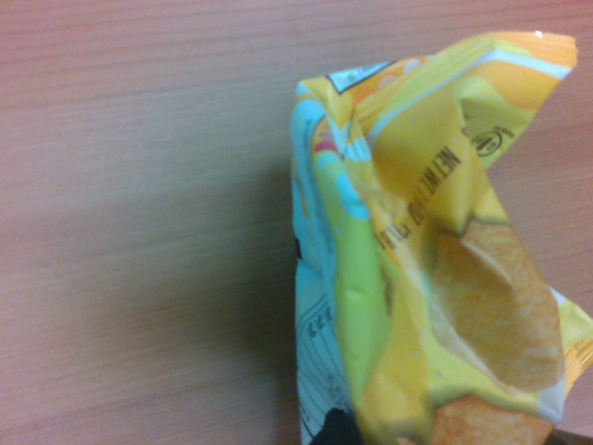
- How much more distant from the viewpoint is pixel <560, 127> than pixel <77, 392>?
- 2.5 cm
- Estimate the distance from the camera to pixel <124, 369>.
A. 8.9 cm B. 14.9 cm C. 5.3 cm
- B.
- What's the depth to pixel <128, 397>?
A. 29.1 cm B. 56.7 cm C. 14.9 cm D. 7.6 cm
- C.
- Report the depth value at pixel <191, 276>.
A. 15.2 cm B. 59.9 cm C. 7.7 cm D. 30.2 cm
- A.
- Pixel <237, 304>: less than 9 cm from camera?
A. No B. Yes
- A.
- How far into the scene is pixel <195, 425>, counting from the camera?
A. 22.8 cm B. 15.2 cm C. 51.0 cm D. 34.1 cm
- B.
- Tell me how far it is between pixel <195, 425> and pixel <128, 397>.
- 1.9 cm
- Measure pixel <191, 276> to pixel <237, 304>, straight line.
A. 1.5 cm B. 2.8 cm
- A.
